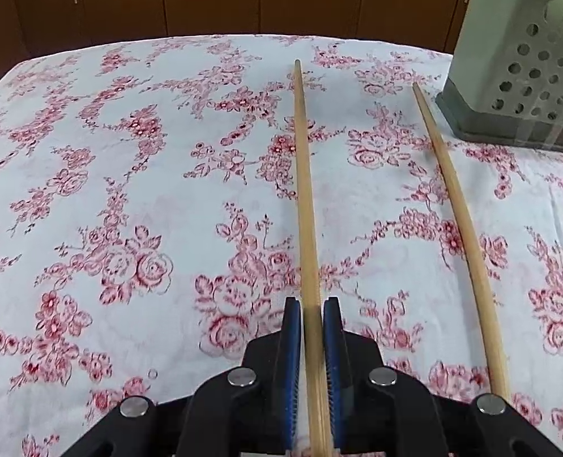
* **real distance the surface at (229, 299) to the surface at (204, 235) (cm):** 3.5
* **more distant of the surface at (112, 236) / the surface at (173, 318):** surface at (112, 236)
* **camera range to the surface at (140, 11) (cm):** 111.8
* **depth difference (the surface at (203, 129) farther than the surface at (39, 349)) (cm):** 8.7
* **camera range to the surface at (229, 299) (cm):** 13.6
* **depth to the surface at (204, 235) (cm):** 15.5
